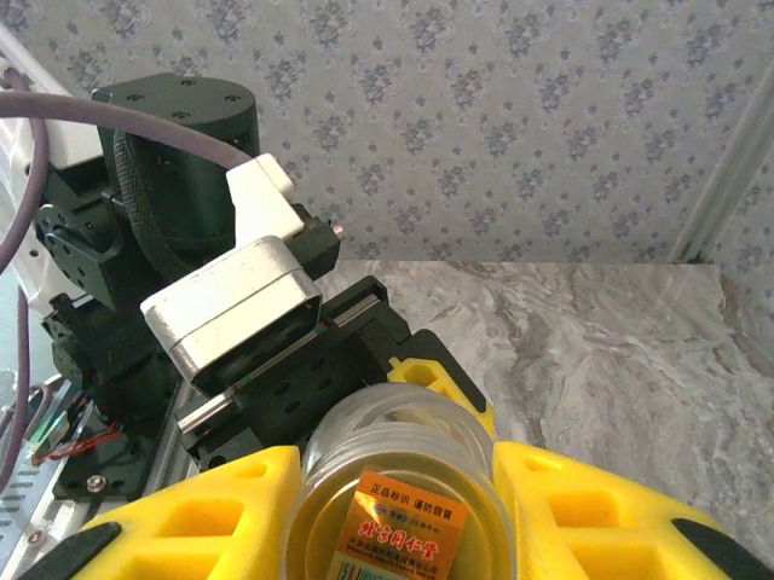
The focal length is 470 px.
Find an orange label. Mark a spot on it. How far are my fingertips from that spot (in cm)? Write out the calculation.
Where the fingertips would meet: at (394, 469), depth: about 9.3 cm
Orange label: at (402, 532), depth: about 7.4 cm
Forward = object depth - fingertip depth = 7.4 - 9.3 = -1.9 cm
Right of the fingertips: about 0.1 cm
Down from the fingertips: about 0.3 cm
Straight-line distance = sqrt(forward^2 + right^2 + down^2) = sqrt((-1.9)^2 + 0.1^2 + 0.3^2) = 1.9 cm
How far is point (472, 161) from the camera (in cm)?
66.3
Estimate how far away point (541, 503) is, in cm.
6.8
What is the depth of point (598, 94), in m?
0.615
